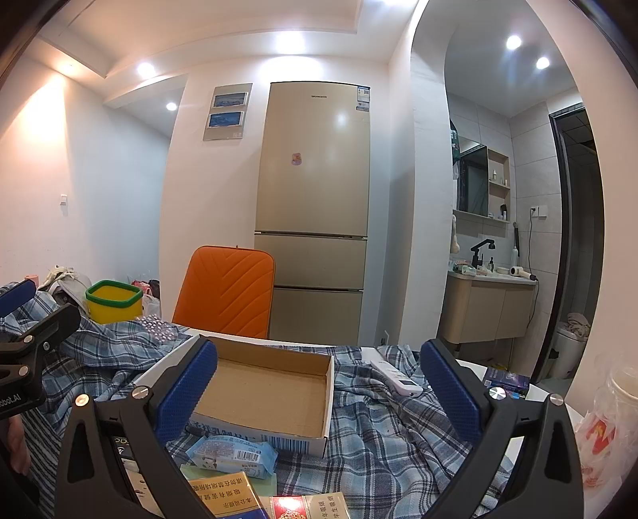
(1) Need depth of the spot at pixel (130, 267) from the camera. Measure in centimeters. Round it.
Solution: 253 cm
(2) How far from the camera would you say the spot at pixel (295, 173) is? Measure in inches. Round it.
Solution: 42 in
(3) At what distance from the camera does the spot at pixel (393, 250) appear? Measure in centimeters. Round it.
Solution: 146 cm
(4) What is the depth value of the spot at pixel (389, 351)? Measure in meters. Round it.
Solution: 0.47 m
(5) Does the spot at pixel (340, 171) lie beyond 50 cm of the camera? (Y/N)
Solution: Y
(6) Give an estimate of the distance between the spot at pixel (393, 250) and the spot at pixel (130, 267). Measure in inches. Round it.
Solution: 123 in
